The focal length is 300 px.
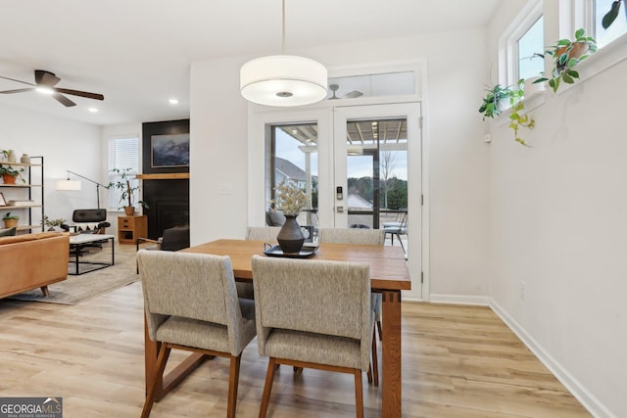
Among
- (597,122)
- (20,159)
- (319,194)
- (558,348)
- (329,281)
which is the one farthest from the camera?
(20,159)

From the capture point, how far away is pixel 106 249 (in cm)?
621

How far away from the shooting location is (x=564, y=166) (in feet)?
5.86

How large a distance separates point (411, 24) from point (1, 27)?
400cm

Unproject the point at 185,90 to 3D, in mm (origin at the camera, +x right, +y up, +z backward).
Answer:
(-2038, 1890, -4855)

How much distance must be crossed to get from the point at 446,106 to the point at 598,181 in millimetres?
1841

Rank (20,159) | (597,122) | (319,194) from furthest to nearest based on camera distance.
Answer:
(20,159) > (319,194) > (597,122)

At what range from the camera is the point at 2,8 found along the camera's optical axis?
265 centimetres

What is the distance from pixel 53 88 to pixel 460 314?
538cm

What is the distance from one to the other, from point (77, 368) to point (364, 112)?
10.6ft

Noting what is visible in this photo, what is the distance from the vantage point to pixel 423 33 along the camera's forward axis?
3137 millimetres

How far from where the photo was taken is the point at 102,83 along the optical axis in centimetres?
454

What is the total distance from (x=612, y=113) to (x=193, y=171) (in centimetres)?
382

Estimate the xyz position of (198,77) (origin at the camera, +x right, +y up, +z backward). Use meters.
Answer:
(-1.44, 1.64, -3.81)

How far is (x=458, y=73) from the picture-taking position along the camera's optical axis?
308cm

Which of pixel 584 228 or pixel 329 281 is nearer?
pixel 329 281

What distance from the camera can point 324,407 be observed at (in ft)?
5.29

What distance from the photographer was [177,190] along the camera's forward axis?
677 centimetres

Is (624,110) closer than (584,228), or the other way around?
(624,110)

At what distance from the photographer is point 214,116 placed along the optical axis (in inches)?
149

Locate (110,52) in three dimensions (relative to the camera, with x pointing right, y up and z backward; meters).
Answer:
(-2.35, 1.81, -3.51)

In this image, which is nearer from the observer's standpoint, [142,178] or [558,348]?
[558,348]

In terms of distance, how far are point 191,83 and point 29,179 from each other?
438cm
